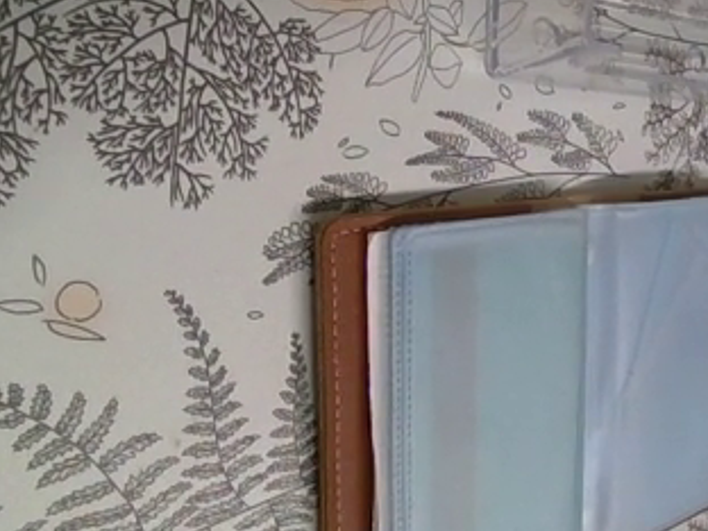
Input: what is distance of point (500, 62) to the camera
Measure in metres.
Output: Approx. 0.206 metres
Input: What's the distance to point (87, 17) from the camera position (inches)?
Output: Approx. 6.2 inches
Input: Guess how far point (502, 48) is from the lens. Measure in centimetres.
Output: Approx. 20.6 centimetres
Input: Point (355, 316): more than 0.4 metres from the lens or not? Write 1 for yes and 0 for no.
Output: 0
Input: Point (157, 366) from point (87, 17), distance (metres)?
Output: Approx. 0.063 metres
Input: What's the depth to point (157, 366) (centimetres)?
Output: Approx. 17.1 centimetres
